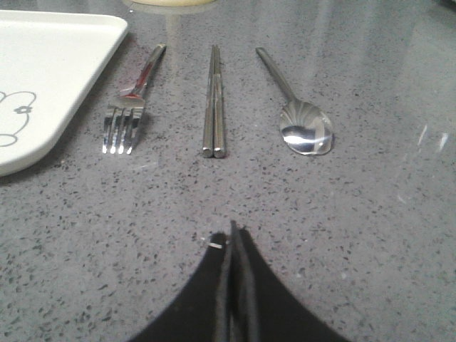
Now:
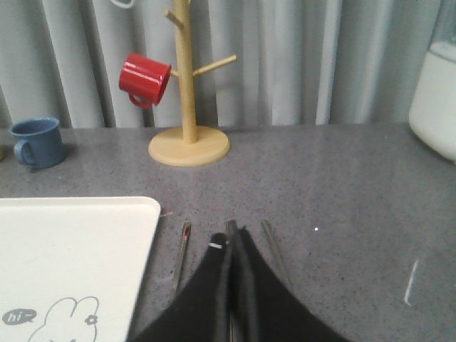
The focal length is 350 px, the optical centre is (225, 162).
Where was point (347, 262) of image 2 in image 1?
[362, 83]
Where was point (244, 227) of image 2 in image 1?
[234, 52]
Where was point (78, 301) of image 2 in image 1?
[8, 95]
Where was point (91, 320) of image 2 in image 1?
[23, 110]
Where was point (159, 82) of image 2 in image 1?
out of view
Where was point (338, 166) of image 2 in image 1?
[349, 15]
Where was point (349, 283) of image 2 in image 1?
[365, 99]
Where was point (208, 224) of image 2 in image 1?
[188, 47]
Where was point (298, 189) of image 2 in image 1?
[301, 28]
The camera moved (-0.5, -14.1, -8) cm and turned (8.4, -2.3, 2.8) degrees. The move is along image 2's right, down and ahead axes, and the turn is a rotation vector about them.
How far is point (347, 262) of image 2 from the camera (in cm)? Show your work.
Same point in image 1: (362, 83)
Lens distortion: small
With the camera's turn undone = (362, 83) rotated by (-8.4, 2.3, -2.8) degrees = (372, 128)
Parallax in y = 128 - 262 = -134 px
Pixels from centre = 128 - 162 = -34 px
Depth = (focal length × move down - pixels from centre × move ahead) / parallax = (350 × (-14.1) - (-34) × (-8)) / (-134) = (-4935 - 272) / (-134) = -5207 / (-134) = 38.9 cm
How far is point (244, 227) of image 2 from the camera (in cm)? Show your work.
Same point in image 1: (234, 52)
Lens distortion: small
With the camera's turn undone = (234, 52) rotated by (-8.4, 2.3, -2.8) degrees = (244, 106)
Parallax in y = 106 - 227 = -121 px
Pixels from centre = 106 - 162 = -56 px
Depth = (focal length × move down - pixels from centre × move ahead) / parallax = (350 × (-14.1) - (-56) × (-8)) / (-121) = (-4935 - 448) / (-121) = -5383 / (-121) = 44.5 cm
